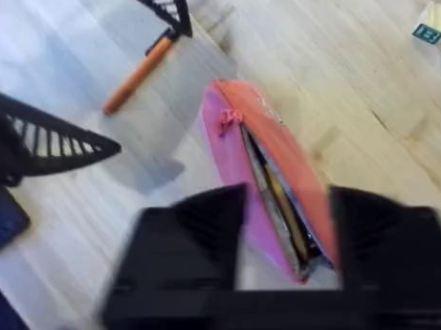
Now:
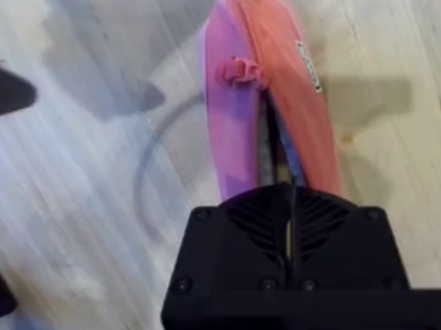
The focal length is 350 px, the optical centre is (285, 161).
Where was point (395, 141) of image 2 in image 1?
[352, 147]
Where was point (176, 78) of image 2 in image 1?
[190, 151]
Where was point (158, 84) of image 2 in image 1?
[178, 158]
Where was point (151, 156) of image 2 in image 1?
hidden
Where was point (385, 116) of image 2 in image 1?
[338, 133]
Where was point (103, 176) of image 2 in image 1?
hidden
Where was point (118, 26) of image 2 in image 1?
[146, 129]
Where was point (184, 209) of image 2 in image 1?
hidden
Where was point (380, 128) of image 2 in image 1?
[338, 142]
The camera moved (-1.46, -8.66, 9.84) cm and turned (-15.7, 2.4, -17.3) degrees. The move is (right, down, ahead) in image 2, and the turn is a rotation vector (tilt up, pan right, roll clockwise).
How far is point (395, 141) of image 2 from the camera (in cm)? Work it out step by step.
Match in image 1: (352, 147)
Lens distortion: small
Corrected for the turn = (352, 147) rotated by (15.7, -2.4, 17.3) degrees = (355, 69)
Parallax in y = 69 − 141 = -72 px
Pixels from centre = 69 − 161 = -92 px
Depth = (focal length × move down − pixels from centre × move ahead) / parallax = (350 × (-8.66) − (-92) × 9.84) / (-72) = (-3031 − (-905.28)) / (-72) = -2125.72 / (-72) = 29.5 cm
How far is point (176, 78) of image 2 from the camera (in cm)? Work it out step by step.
Match in image 1: (190, 151)
Lens distortion: small
Corrected for the turn = (190, 151) rotated by (15.7, -2.4, 17.3) degrees = (191, 20)
Parallax in y = 20 − 78 = -58 px
Pixels from centre = 20 − 161 = -141 px
Depth = (focal length × move down − pixels from centre × move ahead) / parallax = (350 × (-8.66) − (-141) × 9.84) / (-58) = (-3031 − (-1387.44)) / (-58) = -1643.56 / (-58) = 28.3 cm
